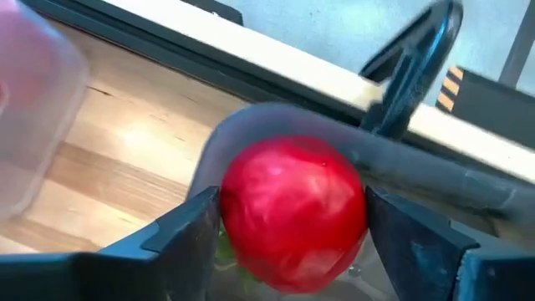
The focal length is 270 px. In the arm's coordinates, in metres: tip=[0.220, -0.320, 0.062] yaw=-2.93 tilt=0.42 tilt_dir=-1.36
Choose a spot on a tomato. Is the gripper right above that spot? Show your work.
Tomato: at (292, 212)
Going straight down, the gripper lands at: (298, 197)
Gap right in the image ≈ -0.004 m
Gap up in the image ≈ -0.003 m
Image right, in the arm's axes = (cos(yaw), sin(yaw)) = (cos(-2.93), sin(-2.93)) = (-0.978, -0.210)
Image up, in the arm's axes = (-sin(yaw), cos(yaw)) = (0.210, -0.978)
Move = gap right * image right + gap up * image up = -0.004 * (-0.978, -0.210) + (-0.003) * (0.210, -0.978) = (0.003, 0.004) m
New position = tip + move = (0.220, -0.320) + (0.003, 0.004) = (0.223, -0.316) m
Distance to move = sqrt(0.003^2 + 0.004^2) = 0.005 m
Lined up (within 0.02 m)? 0.005 < 0.02, so yes
